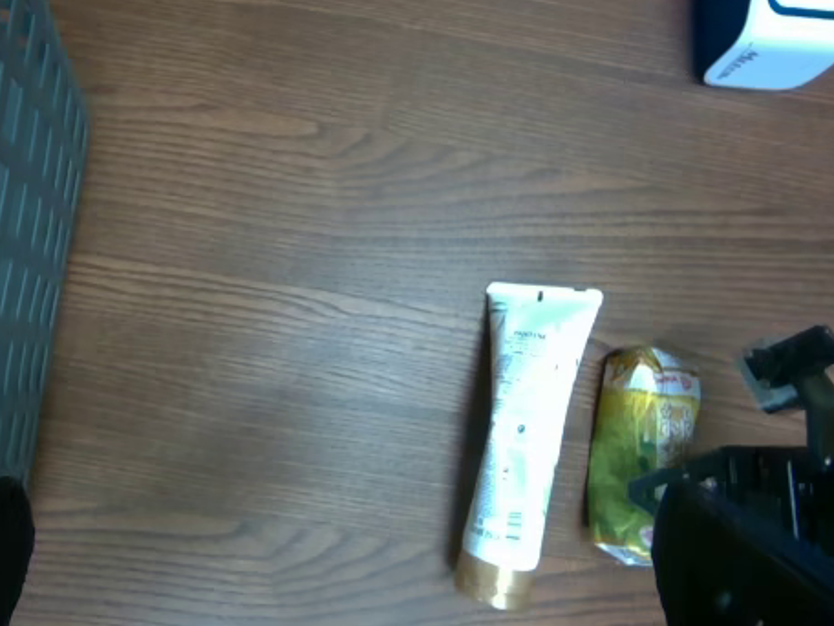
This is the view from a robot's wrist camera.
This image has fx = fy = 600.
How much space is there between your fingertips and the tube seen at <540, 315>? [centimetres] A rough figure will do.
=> 34 centimetres
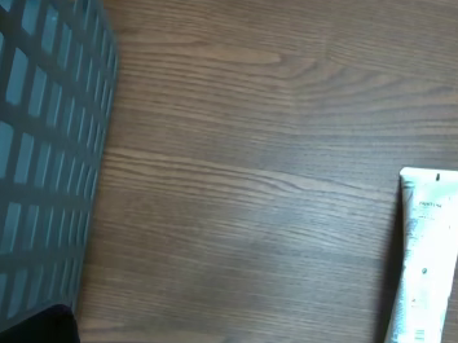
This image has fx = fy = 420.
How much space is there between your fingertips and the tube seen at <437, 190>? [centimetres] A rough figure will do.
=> 34 centimetres
